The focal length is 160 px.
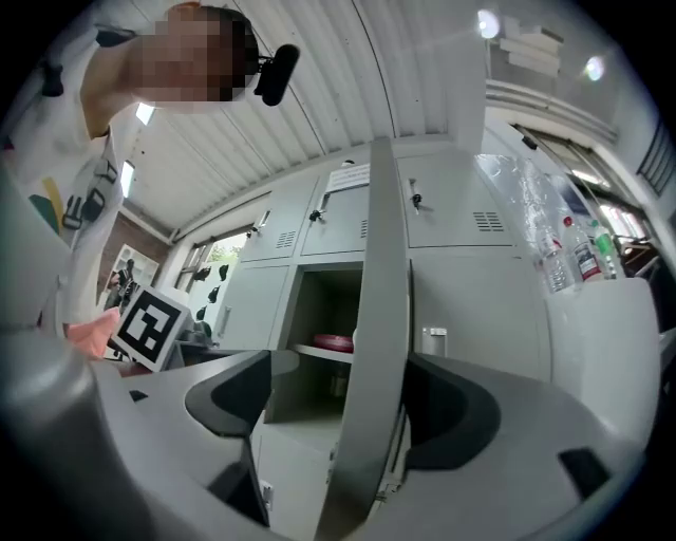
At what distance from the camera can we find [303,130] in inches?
49.29

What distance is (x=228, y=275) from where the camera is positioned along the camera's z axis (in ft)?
6.218

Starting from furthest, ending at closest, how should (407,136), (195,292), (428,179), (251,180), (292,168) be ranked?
1. (195,292)
2. (251,180)
3. (292,168)
4. (407,136)
5. (428,179)

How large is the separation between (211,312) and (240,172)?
73.14 inches

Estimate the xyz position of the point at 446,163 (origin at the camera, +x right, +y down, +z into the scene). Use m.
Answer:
(0.374, -0.375, 0.412)

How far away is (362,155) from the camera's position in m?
1.288

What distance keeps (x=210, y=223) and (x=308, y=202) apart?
9.074ft

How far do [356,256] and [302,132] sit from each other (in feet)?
5.521

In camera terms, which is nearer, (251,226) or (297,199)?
(297,199)

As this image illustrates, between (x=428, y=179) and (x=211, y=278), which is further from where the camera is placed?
(x=211, y=278)

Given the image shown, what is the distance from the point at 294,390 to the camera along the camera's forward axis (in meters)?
0.389

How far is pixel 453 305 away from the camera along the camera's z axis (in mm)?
253

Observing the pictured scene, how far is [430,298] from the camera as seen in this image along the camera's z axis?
27.6cm

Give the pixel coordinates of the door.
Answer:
[382,317]

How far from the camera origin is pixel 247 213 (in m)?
2.026

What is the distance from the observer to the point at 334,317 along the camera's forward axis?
27.85 inches

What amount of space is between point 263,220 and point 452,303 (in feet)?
2.363

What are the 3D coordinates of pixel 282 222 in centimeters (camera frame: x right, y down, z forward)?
(-20.2, -19.5, 57.3)
